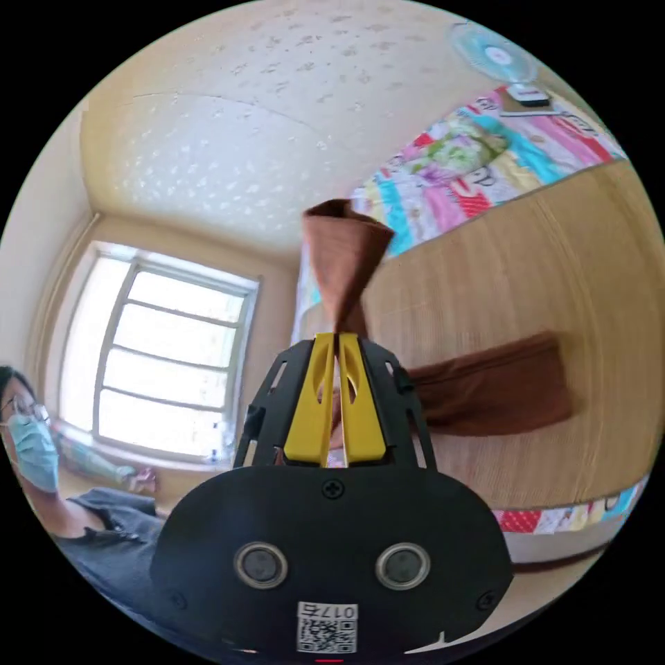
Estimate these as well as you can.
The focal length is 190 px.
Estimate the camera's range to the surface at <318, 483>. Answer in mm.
Somewhere near 46 millimeters.
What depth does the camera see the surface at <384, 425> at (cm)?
Estimated at 6.8 centimeters.
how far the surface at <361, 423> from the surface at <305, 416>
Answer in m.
About 0.022 meters, straight-line.
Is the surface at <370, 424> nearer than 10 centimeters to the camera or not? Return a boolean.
True
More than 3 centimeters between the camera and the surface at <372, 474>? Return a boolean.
True
